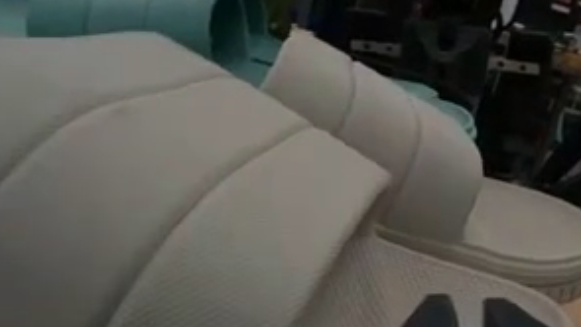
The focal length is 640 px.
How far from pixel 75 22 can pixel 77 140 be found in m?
0.20

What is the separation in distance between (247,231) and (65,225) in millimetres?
28

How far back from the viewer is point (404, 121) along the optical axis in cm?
23.1

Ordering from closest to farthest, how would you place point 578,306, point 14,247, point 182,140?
point 14,247
point 182,140
point 578,306

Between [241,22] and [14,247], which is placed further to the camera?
[241,22]

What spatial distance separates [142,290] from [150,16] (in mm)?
214

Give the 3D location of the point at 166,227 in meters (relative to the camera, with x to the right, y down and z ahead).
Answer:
(-0.020, 0.011, 0.110)

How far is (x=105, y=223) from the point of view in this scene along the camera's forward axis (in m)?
0.11

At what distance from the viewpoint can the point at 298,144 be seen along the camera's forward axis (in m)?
0.15

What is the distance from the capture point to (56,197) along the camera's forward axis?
109mm

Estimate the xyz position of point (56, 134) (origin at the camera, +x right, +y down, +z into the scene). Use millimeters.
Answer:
(-38, -4, 116)

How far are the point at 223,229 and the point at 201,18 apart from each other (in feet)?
0.66

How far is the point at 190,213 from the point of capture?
11.4 cm

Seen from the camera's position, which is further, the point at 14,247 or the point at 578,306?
the point at 578,306

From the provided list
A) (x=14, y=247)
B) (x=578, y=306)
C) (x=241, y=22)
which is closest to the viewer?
(x=14, y=247)

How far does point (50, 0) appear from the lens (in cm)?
30.6

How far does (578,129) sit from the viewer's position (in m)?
2.28

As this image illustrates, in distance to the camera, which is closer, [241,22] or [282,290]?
[282,290]

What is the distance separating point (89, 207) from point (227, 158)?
2.9cm

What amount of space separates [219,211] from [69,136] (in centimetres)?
2.7

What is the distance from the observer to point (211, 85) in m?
0.16

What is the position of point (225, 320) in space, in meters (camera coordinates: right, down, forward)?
(-0.010, 0.025, 0.105)

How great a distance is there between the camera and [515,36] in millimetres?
551
